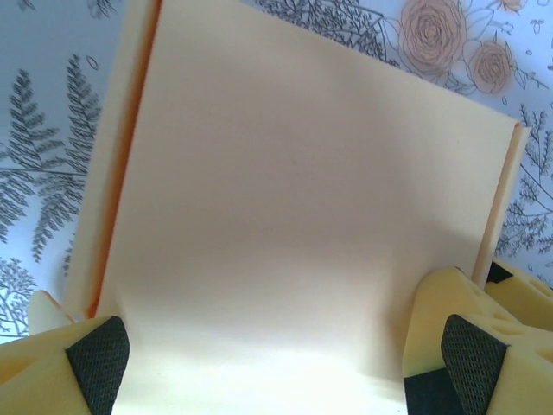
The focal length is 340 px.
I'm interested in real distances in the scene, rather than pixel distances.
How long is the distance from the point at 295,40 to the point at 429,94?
5.4 centimetres

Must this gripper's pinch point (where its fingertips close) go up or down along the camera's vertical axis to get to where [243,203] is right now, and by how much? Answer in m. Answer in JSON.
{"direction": "up", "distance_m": 0.036}

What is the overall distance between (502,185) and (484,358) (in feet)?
0.293

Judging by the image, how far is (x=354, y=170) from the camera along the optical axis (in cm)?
11.7

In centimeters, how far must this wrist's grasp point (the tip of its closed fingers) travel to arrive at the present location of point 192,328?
3.5

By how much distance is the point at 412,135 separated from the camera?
0.122 meters

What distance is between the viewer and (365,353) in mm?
129

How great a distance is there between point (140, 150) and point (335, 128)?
0.202ft

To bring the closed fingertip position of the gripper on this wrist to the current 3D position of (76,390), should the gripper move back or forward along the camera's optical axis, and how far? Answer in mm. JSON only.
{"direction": "back", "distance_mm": 21}

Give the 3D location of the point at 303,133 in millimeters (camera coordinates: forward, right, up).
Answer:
(109, 8, 24)

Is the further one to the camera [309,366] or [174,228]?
[309,366]

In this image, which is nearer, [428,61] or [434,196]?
[434,196]

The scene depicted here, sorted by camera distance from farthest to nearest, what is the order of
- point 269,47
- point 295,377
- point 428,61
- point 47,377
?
point 428,61, point 295,377, point 269,47, point 47,377

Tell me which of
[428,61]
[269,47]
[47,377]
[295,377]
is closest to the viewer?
[47,377]

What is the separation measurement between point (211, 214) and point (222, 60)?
4.6 cm

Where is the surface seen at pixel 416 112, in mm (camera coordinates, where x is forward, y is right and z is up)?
(121, 50, 34)

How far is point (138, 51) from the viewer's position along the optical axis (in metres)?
0.094

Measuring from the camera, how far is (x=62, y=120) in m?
0.123

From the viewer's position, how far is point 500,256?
201 mm

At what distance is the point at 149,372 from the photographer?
0.111m

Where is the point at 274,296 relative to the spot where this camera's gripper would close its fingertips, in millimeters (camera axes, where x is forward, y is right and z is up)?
(22, -4, 4)

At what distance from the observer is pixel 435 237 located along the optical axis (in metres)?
0.132

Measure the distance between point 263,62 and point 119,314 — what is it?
90mm

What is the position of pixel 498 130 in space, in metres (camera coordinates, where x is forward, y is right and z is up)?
(0.134, 0.088, 0.031)

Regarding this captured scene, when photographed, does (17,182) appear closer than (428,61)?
Yes

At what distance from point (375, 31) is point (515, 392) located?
0.148 metres

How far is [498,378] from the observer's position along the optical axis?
0.235 feet
